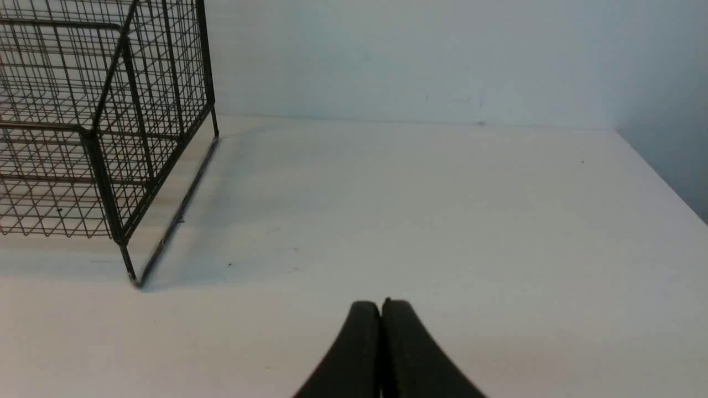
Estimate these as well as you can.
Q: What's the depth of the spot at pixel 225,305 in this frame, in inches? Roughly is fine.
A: roughly 14 inches
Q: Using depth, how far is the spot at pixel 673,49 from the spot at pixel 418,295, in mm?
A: roughly 464 millimetres
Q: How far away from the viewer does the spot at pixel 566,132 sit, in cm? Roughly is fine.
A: roughly 64 centimetres
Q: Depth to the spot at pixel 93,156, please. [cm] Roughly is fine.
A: roughly 31 centimetres
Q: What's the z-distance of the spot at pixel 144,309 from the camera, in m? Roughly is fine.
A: roughly 0.36 metres
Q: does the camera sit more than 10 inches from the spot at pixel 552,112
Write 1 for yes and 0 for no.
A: 1
